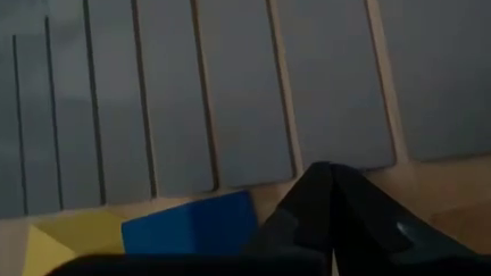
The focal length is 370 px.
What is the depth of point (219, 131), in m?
0.112
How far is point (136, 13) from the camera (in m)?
0.128
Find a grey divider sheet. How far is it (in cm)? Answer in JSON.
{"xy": [483, 93], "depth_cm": 7.8}
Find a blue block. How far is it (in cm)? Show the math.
Location: (208, 226)
Opposite edges: (125, 248), (256, 218)
Span in the image = √((256 − 125)² + (248 − 218)²) = 134 px
Physical span ≈ 3.7 cm
Distance from the camera = focal length × physical span ÷ span in the image = 370 × 3.7 ÷ 134 = 10.2 cm
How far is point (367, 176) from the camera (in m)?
0.092
